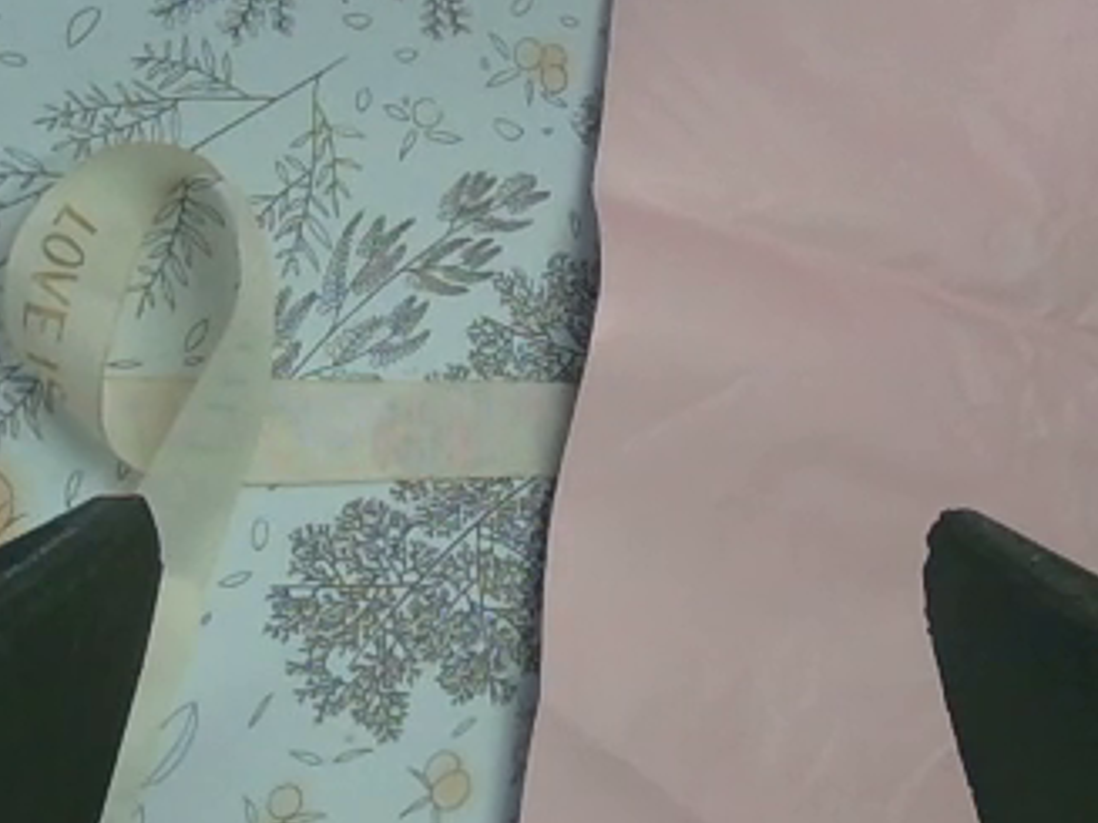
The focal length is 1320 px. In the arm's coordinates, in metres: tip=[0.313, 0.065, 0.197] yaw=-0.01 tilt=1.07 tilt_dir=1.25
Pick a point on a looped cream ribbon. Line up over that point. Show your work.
Looped cream ribbon: at (213, 431)
Where the gripper would land: (165, 525)
Error right in the picture ≈ 0.007 m
Error up in the picture ≈ 0.021 m
Picture right, in the arm's axes = (cos(yaw), sin(yaw)) = (cos(-0.01), sin(-0.01)) = (1.000, -0.010)
Picture up, in the arm's axes = (-sin(yaw), cos(yaw)) = (0.010, 1.000)
Move = error right × picture right + error up × picture up = 0.007 × (1.000, -0.010) + 0.021 × (0.010, 1.000) = (0.007, 0.021) m
Goal = tip + move = (0.313, 0.065) + (0.007, 0.021) = (0.320, 0.086) m
Distance to move = √(0.007² + 0.021²) = 0.022 m
Lined up to begin with (within 0.02 m)? 0.022 ≥ 0.02, so no
